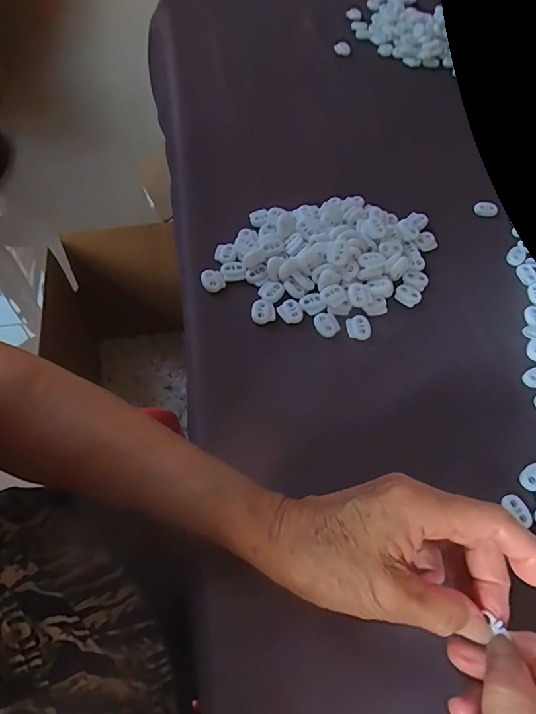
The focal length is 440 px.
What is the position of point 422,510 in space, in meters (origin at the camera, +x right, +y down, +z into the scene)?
(0.075, 0.074, 0.215)

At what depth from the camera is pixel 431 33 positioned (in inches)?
23.49

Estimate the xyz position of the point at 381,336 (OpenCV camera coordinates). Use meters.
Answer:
(0.094, -0.017, 0.368)

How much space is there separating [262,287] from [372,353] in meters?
0.108

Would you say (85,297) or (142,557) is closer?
(142,557)

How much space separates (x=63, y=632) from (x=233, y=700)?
106 mm

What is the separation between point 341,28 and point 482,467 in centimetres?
59.9

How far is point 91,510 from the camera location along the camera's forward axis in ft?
1.077

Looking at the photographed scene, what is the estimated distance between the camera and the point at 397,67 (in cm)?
59.8

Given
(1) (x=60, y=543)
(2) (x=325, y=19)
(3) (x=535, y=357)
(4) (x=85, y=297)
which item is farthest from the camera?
(4) (x=85, y=297)

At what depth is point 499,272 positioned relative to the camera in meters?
0.414

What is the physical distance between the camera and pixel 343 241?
0.388 metres

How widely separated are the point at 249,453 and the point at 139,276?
52.6cm

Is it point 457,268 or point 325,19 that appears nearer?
point 457,268

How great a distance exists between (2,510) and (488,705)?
310 mm

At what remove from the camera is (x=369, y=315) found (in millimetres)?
378

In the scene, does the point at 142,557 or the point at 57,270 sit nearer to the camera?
the point at 142,557

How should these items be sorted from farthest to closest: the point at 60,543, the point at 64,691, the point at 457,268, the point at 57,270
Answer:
the point at 57,270
the point at 457,268
the point at 60,543
the point at 64,691

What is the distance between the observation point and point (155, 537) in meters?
0.323

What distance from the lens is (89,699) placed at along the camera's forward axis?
235 mm

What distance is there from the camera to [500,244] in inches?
16.94

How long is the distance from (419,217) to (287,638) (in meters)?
0.374

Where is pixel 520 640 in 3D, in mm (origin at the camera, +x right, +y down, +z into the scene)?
(122, 137, 215)
